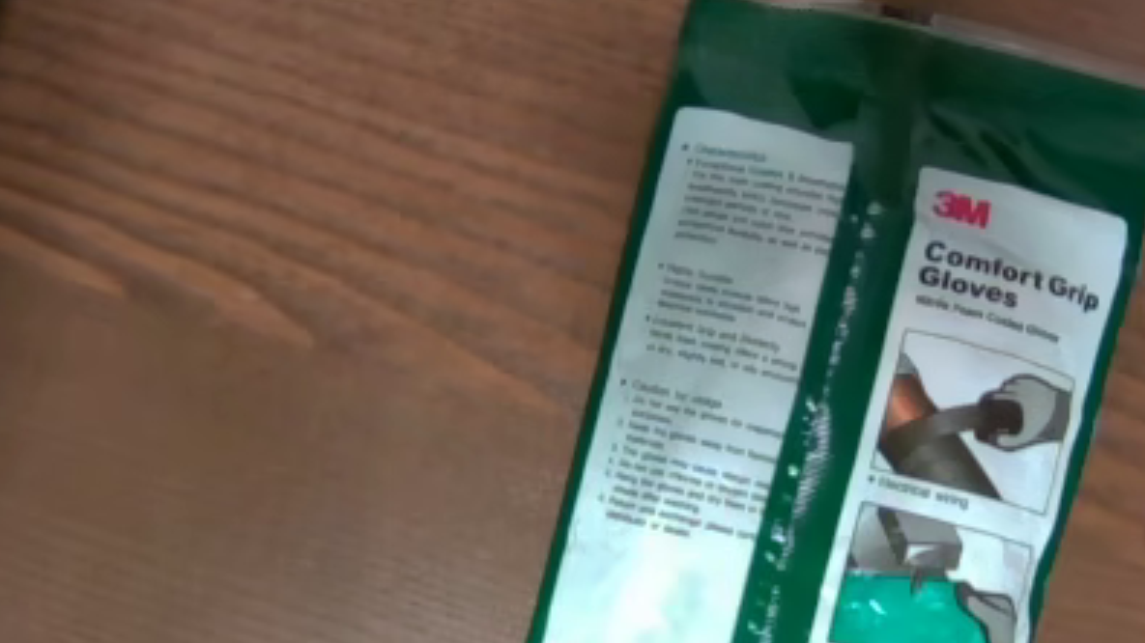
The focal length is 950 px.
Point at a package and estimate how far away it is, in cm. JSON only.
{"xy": [897, 195], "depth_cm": 25.6}
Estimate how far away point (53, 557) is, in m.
0.273
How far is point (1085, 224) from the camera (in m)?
0.257
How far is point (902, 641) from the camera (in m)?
0.245
